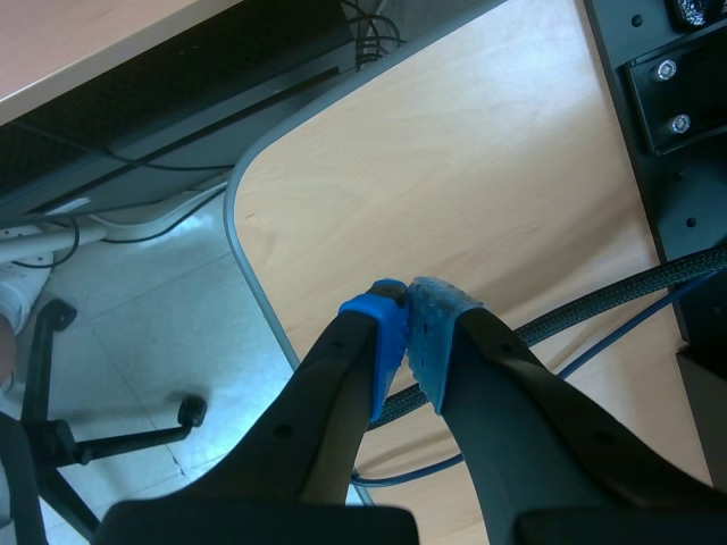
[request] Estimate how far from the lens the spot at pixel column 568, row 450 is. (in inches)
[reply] About 2.5 inches from the camera.
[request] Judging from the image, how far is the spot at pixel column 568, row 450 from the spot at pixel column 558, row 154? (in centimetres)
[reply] Roughly 24.1 centimetres.
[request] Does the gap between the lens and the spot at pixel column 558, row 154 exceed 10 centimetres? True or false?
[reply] True.
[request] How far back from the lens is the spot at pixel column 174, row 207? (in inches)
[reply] It's about 37.4 inches away.
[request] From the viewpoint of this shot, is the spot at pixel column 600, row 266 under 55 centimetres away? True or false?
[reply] True.
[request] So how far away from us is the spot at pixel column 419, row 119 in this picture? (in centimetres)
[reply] The camera is 25.8 centimetres from the spot at pixel column 419, row 119.
